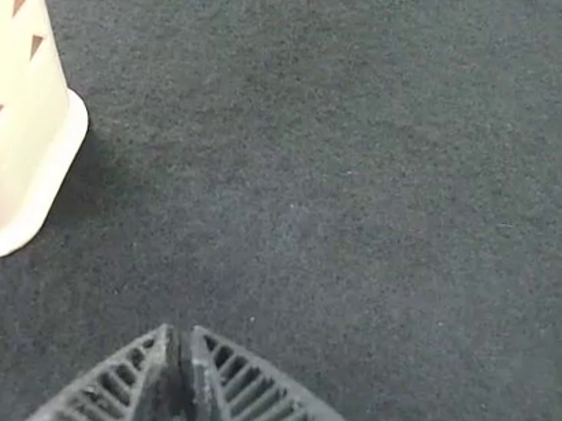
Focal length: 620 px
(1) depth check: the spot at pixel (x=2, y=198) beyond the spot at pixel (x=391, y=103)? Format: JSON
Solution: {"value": false}
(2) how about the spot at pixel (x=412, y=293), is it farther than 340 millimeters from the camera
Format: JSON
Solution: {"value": false}
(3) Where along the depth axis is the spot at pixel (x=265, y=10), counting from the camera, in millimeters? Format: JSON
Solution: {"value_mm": 238}
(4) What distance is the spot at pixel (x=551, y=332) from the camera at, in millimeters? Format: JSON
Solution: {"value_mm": 184}
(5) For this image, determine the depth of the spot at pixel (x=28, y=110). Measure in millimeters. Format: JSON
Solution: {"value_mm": 171}
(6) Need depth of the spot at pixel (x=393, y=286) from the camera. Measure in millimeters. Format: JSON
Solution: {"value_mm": 186}
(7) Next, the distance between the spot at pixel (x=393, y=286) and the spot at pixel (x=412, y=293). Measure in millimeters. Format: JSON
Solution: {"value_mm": 6}
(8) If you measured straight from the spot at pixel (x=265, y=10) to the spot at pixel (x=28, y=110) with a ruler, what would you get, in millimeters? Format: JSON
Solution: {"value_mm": 105}
